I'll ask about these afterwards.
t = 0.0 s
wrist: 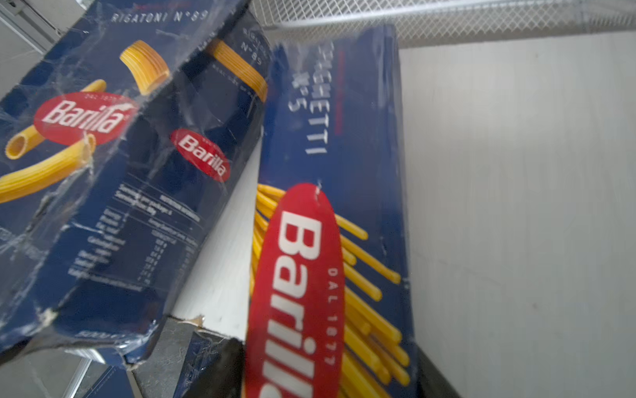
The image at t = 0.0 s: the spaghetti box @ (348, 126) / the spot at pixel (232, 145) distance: 0.09 meters
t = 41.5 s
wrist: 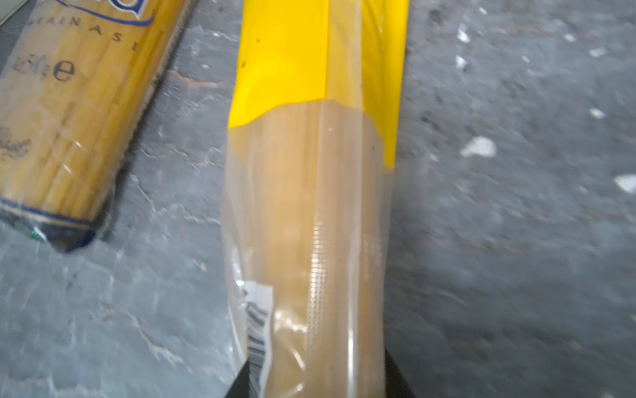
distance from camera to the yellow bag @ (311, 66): 0.08 meters
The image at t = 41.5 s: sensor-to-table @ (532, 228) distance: 0.10 meters
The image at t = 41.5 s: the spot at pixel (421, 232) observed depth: 0.11 meters
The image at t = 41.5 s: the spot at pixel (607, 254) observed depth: 0.09 meters
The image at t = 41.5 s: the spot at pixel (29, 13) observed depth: 0.18 meters
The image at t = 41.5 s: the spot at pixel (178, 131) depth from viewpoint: 0.14 meters
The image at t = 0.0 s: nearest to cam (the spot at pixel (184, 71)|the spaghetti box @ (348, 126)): The spaghetti box @ (348, 126)
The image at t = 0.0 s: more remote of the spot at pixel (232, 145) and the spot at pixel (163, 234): The spot at pixel (232, 145)
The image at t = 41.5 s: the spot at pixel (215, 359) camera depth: 0.11 meters
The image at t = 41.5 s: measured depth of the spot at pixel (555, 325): 0.09 meters
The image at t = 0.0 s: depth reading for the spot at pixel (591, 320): 0.10 meters
